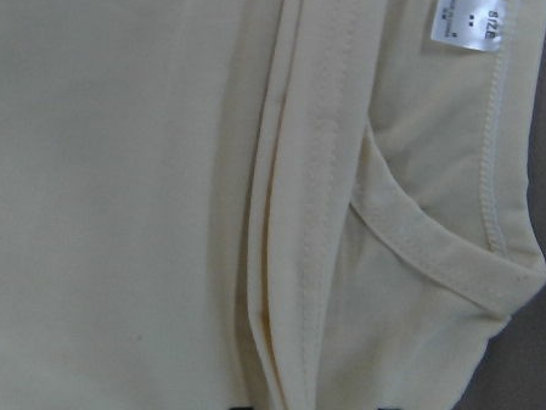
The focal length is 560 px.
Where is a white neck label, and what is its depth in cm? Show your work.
Pixel: (468, 18)
Opposite edges: (435, 11), (501, 27)
Span in pixels = √((501 − 435)² + (27 − 11)²) = 68 px
Actual span ≈ 2.5 cm
Depth = focal length × actual span ÷ span in pixels = 560 × 2.5 ÷ 68 = 20.6 cm
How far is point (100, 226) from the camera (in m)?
0.201
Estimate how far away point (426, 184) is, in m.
0.205
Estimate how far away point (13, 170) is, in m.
0.203
